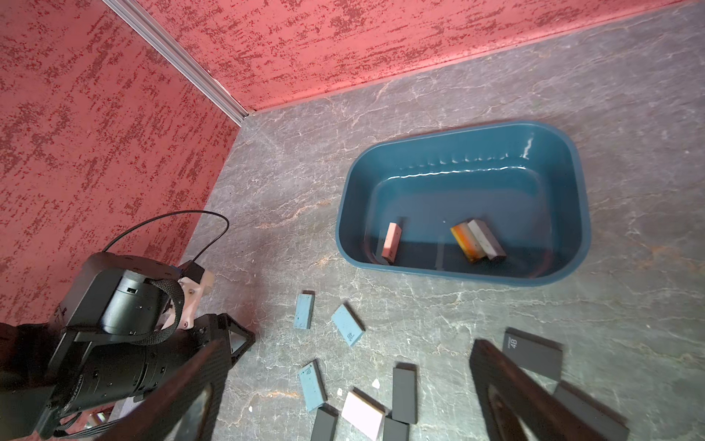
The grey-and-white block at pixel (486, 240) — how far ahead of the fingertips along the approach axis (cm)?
About 16.7 centimeters
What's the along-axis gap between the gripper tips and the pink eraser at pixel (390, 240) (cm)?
About 21.0 centimeters
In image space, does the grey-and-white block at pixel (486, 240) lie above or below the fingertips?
Above
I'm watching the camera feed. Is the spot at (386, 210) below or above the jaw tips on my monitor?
Above
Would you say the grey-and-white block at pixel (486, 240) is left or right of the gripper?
Right
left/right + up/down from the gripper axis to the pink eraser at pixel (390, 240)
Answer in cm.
Right 5.2 centimeters; down 8.1 centimeters
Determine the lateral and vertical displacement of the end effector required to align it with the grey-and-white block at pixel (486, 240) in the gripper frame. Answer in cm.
Right 14.8 centimeters; down 5.4 centimeters
